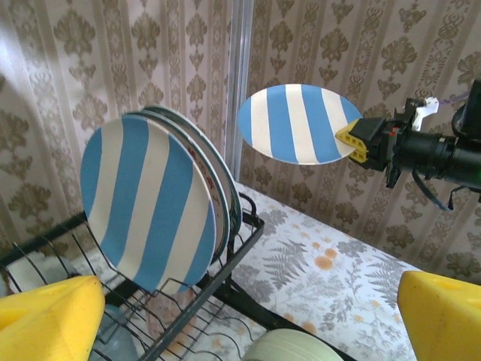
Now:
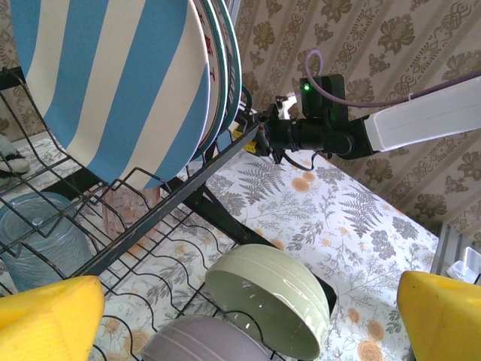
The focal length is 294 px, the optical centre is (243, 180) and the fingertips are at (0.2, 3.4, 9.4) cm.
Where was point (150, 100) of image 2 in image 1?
[176, 226]
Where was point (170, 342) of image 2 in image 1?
out of view
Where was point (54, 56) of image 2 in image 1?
[107, 201]
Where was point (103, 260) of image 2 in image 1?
[148, 359]
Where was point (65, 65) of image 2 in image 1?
[115, 207]
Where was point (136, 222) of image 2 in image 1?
[173, 322]
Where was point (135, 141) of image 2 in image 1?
[167, 257]
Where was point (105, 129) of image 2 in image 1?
[145, 249]
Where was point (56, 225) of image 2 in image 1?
[113, 333]
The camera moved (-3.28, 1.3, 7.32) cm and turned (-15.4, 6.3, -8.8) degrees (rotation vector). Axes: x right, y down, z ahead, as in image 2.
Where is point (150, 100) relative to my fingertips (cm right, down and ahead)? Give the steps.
Same point in image 1: (176, 226)
Lens distortion: small
With the camera's turn undone = (176, 226) rotated by (15.4, -6.3, 8.8) degrees = (141, 133)
Shift in y = 133 − 100 = 33 px
Pixels from centre = 133 − 180 = -47 px
Depth = (focal length × move down − pixels from centre × move ahead) ÷ shift = (294 × 1.3 − (-47) × 7.32) ÷ 33 = (382.2 − (-344.04)) ÷ 33 = 726.24 ÷ 33 = 22.0 cm
Right of the camera = (x − centre x) × depth ÷ focal length = (150 − 243) × 22.0 ÷ 294 = -7.0 cm
Down from the camera = (y − centre y) × depth ÷ focal length = (100 − 180) × 22.0 ÷ 294 = -6.0 cm
From the fingertips = (right, down, depth) − fingertips = (-7.0, -6.0, 22.0) − (0.2, 3.4, 9.4) = (-7.2, -9.4, 12.6) cm
Between the fingers? no
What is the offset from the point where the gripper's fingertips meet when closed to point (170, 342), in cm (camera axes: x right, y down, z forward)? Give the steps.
Same point in image 1: out of view, so can't triangulate
Depth ≈ 24.5 cm
Right of the camera = (x − centre x) × depth ÷ focal length = (170 − 243) × 24.5 ÷ 294 = -6.1 cm
Down from the camera = (y − centre y) × depth ÷ focal length = (342 − 180) × 24.5 ÷ 294 = 13.5 cm
From the fingertips = (right, down, depth) − fingertips = (-6.1, 13.5, 24.5) − (0.2, 3.4, 9.4) = (-6.3, 10.1, 15.1) cm
Between the fingers? no
